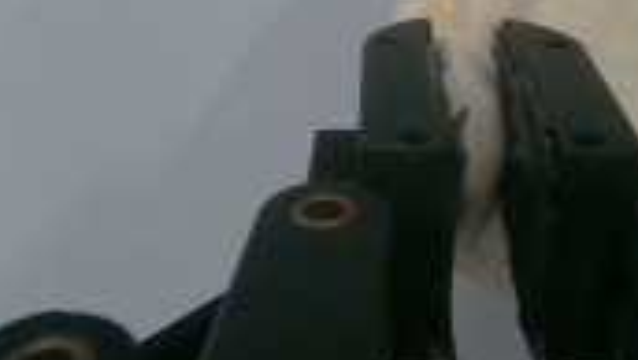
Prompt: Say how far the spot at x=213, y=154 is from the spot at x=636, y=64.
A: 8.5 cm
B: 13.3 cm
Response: A

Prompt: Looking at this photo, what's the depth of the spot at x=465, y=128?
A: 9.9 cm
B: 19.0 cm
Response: A

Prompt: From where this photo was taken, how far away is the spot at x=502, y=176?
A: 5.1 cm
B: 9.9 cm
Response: B

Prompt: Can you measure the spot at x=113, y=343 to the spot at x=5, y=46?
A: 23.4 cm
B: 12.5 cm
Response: B

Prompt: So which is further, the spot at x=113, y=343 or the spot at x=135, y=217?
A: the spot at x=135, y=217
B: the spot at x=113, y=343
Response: A

